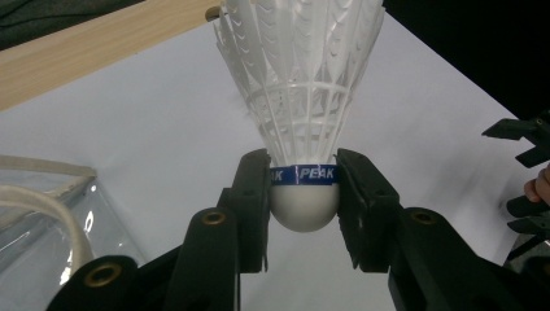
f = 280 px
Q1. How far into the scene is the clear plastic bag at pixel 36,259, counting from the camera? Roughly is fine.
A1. 249 mm

